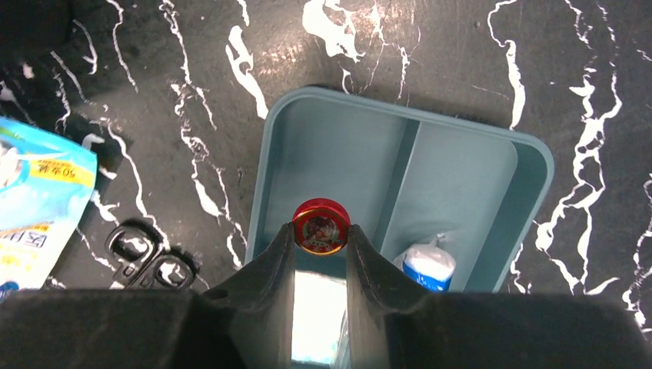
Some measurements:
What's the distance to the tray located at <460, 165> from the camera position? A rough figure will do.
That's 20 centimetres.
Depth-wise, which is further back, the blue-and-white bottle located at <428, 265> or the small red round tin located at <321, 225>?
The blue-and-white bottle is deeper.
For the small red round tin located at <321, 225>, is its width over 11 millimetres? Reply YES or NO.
YES
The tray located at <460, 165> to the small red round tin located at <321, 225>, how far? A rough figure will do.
~11 centimetres
